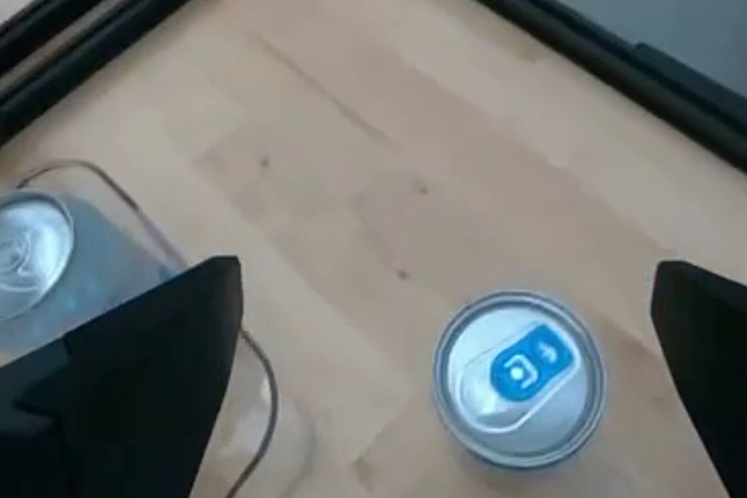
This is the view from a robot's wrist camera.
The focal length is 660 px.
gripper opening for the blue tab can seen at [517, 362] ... 50 millimetres
